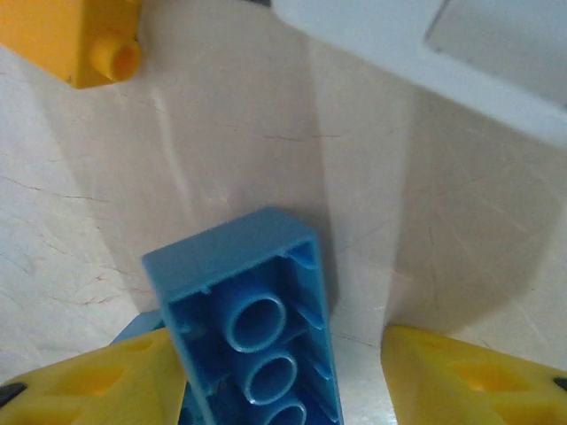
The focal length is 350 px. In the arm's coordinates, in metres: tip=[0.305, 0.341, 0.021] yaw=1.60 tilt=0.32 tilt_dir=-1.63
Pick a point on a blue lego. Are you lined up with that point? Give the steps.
Blue lego: at (252, 336)
Going straight down, the gripper lands at: (284, 344)
Gap right in the image ≈ -0.003 m
Gap up in the image ≈ 0.017 m
Image right, in the arm's axes = (cos(yaw), sin(yaw)) = (cos(1.60), sin(1.60)) = (-0.029, 1.000)
Image up, in the arm's axes = (-sin(yaw), cos(yaw)) = (-1.000, -0.029)
Move = gap right * image right + gap up * image up = -0.003 * (-0.029, 1.000) + 0.017 * (-1.000, -0.029) = (-0.017, -0.003) m
Target = tip + move = (0.305, 0.341) + (-0.017, -0.003) = (0.288, 0.338) m
Length of the move = sqrt((-0.017)^2 + (-0.003)^2) = 0.017 m
Lined up (within 0.02 m)? 0.017 < 0.02, so yes
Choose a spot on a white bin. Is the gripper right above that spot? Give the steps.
White bin: at (416, 44)
Going straight down, the gripper lands at: (284, 344)
Gap right in the image ≈ 0.023 m
Gap up in the image ≈ 0.072 m
Image right, in the arm's axes = (cos(yaw), sin(yaw)) = (cos(1.60), sin(1.60)) = (-0.029, 1.000)
Image up, in the arm's axes = (-sin(yaw), cos(yaw)) = (-1.000, -0.029)
Move = gap right * image right + gap up * image up = 0.023 * (-0.029, 1.000) + 0.072 * (-1.000, -0.029) = (-0.073, 0.021) m
Target = tip + move = (0.305, 0.341) + (-0.073, 0.021) = (0.232, 0.362) m
Length of the move = sqrt((-0.073)^2 + 0.021^2) = 0.076 m
Lined up (within 0.02 m)? 0.076 >= 0.02, so no
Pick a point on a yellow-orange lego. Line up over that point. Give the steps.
Yellow-orange lego: at (76, 40)
Going straight down, the gripper lands at: (284, 344)
Gap right in the image ≈ -0.038 m
Gap up in the image ≈ 0.074 m
Image right, in the arm's axes = (cos(yaw), sin(yaw)) = (cos(1.60), sin(1.60)) = (-0.029, 1.000)
Image up, in the arm's axes = (-sin(yaw), cos(yaw)) = (-1.000, -0.029)
Move = gap right * image right + gap up * image up = -0.038 * (-0.029, 1.000) + 0.074 * (-1.000, -0.029) = (-0.073, -0.040) m
Target = tip + move = (0.305, 0.341) + (-0.073, -0.040) = (0.232, 0.301) m
Length of the move = sqrt((-0.073)^2 + (-0.040)^2) = 0.083 m
Lined up to begin with (within 0.02 m)? 0.083 >= 0.02, so no
